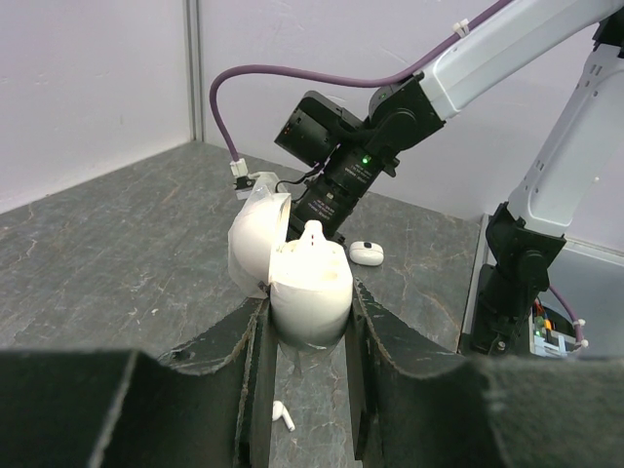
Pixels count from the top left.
1. Of the two, point 459,333 and point 468,50, which is closest to the camera?
Point 468,50
2. how much deeper in the frame is point 250,159 than point 536,280
~0.444 m
3. How big is the depth gap between point 499,243 and point 313,122?
~0.071 m
4. distance point 468,50 and point 499,243
~0.235 m
5. Distance from point 313,122 to point 459,333?
~0.325 m
6. what depth is point 549,140 at
~0.415 m
7. Can you estimate how far point 536,280 is from point 250,159?
~0.656 m
